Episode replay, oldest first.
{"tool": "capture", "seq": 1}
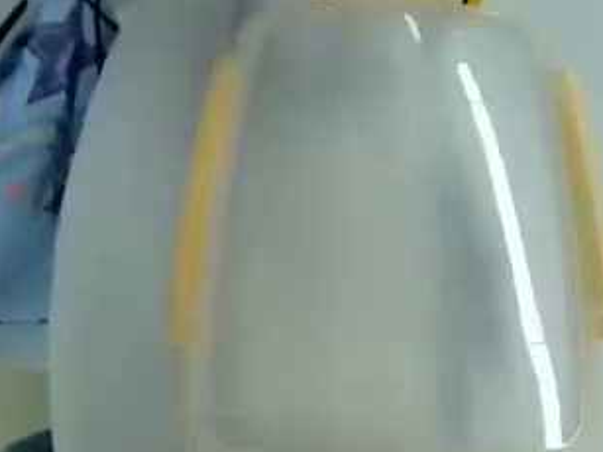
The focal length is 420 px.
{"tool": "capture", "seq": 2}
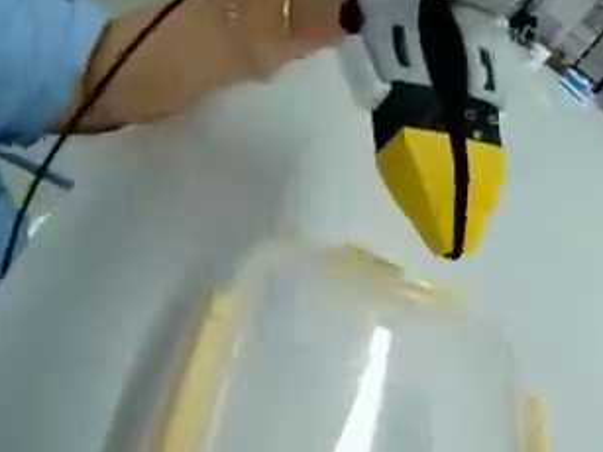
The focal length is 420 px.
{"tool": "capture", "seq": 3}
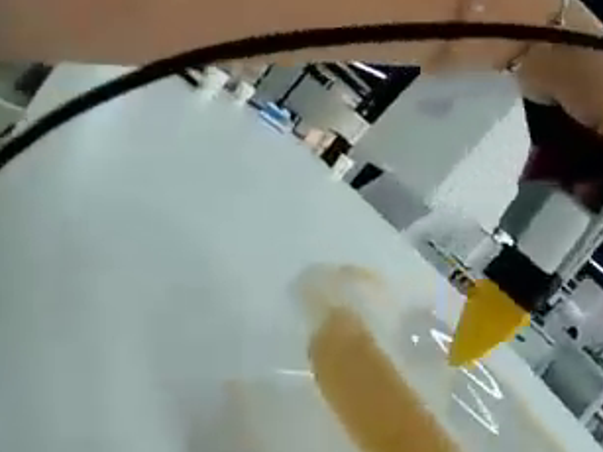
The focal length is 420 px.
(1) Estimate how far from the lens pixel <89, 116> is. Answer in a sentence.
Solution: Its depth is about 406 millimeters.
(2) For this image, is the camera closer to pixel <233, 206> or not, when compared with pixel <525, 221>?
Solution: No
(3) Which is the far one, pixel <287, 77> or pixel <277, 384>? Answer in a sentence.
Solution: My answer is pixel <287, 77>.
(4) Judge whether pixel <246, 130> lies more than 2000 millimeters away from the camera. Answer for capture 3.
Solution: No
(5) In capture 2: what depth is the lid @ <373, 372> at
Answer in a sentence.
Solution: Its depth is about 227 millimeters.
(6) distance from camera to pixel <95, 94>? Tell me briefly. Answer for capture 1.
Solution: About 285 millimeters from the camera.
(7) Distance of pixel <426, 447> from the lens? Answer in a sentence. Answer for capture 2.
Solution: The depth is 201 millimeters.
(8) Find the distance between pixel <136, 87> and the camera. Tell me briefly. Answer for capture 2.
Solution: Around 267 millimeters.
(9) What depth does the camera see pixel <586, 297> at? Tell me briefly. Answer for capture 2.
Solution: Roughly 364 millimeters.
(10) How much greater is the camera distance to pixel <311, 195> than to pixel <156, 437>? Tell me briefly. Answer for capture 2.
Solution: 150 millimeters behind.
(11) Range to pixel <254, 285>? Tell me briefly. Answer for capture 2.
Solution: Approximately 244 millimeters.
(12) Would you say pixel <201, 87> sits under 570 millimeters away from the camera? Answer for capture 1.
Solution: Yes
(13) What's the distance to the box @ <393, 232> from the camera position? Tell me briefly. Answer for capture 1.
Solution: Approximately 200 millimeters.
